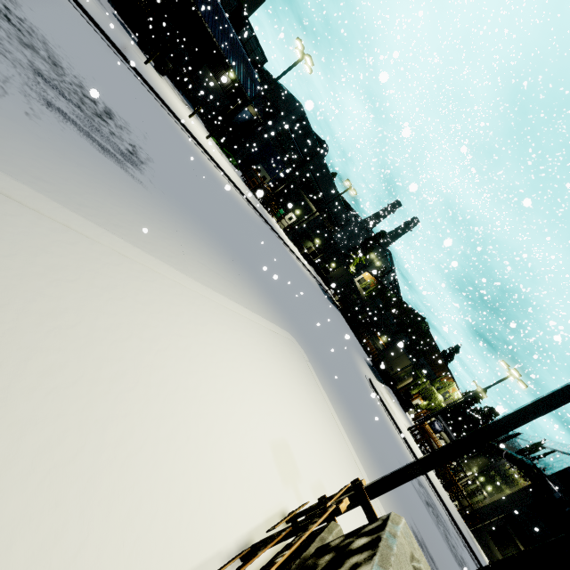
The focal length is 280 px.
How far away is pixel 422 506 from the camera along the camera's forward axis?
13703 millimetres

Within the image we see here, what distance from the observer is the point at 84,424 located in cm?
251

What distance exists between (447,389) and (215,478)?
46033 millimetres

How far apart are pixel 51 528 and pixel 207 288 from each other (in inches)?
186

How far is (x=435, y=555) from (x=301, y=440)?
9918 millimetres

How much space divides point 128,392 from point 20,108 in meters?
5.32

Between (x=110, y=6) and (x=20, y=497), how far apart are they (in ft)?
105

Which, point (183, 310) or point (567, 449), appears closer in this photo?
point (183, 310)

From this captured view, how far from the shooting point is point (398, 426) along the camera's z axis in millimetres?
21391

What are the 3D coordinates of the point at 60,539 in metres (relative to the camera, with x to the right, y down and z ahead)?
(-1.54, 1.74, 1.95)

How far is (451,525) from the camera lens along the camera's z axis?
17578mm

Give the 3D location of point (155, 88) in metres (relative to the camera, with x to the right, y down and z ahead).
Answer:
(-7.30, -11.07, 16.06)

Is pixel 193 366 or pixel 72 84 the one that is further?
pixel 72 84

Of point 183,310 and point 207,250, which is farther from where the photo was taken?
point 207,250

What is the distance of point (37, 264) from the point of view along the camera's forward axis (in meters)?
3.06

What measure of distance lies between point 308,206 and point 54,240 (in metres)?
35.4

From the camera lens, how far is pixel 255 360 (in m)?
6.37

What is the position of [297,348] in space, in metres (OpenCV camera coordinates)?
(0.42, 2.21, 9.88)

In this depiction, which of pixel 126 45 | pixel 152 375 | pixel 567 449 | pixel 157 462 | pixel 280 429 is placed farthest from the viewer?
pixel 567 449

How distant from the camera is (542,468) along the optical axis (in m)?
24.1

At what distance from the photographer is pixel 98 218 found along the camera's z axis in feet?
16.1

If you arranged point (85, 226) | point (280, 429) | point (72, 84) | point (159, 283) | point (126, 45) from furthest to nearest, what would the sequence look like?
point (126, 45), point (72, 84), point (280, 429), point (159, 283), point (85, 226)

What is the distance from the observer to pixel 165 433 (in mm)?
3174
